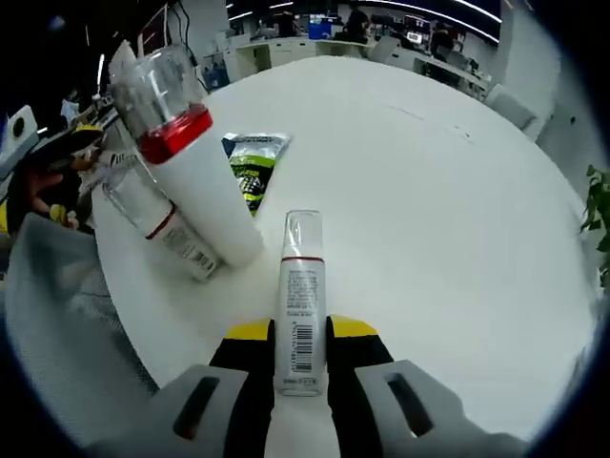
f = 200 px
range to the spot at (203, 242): 140 mm
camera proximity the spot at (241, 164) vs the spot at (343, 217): The spot at (343, 217)
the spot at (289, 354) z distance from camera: 89 mm
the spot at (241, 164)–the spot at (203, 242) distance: 139 mm
